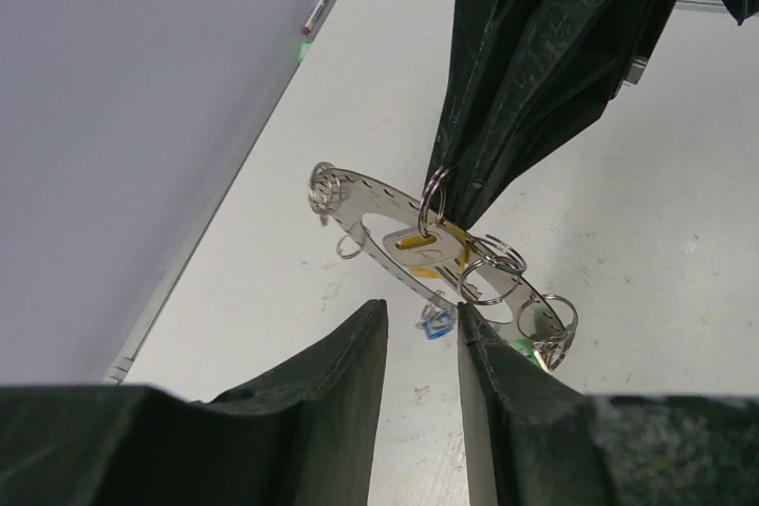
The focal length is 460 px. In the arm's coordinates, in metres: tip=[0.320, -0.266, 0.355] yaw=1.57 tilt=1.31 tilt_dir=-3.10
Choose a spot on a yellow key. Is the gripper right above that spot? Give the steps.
Yellow key: at (420, 244)
Spot straight below the gripper: (490, 413)
Offset right in the picture ≈ 0.000 m
Offset up in the picture ≈ 0.022 m
Picture right, in the arm's axes = (cos(yaw), sin(yaw)) = (cos(1.57), sin(1.57)) = (0.001, 1.000)
Picture up, in the arm's axes = (-sin(yaw), cos(yaw)) = (-1.000, 0.001)
Move = offset right * picture right + offset up * picture up = 0.000 * (0.001, 1.000) + 0.022 * (-1.000, 0.001) = (-0.022, 0.000) m
Target = tip + move = (0.320, -0.266) + (-0.022, 0.000) = (0.298, -0.266) m
Distance to move = sqrt((-0.022)^2 + 0.000^2) = 0.022 m
Lined up (within 0.02 m)? 0.022 >= 0.02, so no
